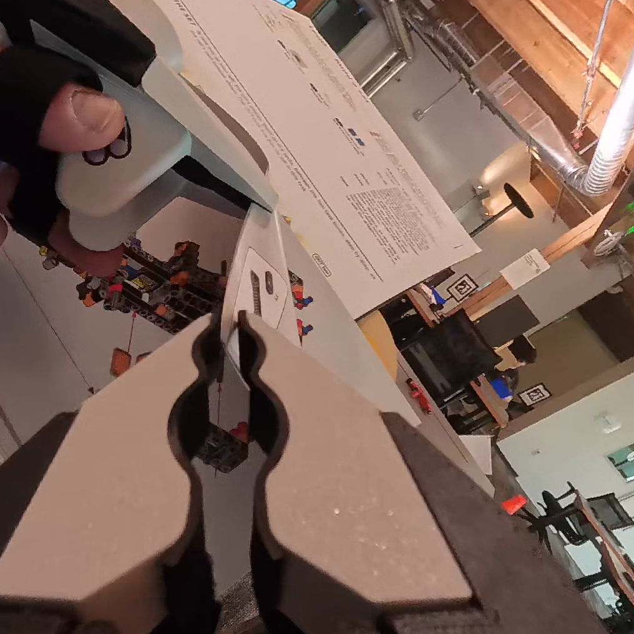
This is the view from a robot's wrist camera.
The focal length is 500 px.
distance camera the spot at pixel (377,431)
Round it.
around 9 centimetres
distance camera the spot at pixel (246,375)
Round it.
around 12 centimetres
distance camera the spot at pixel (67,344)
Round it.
around 23 centimetres
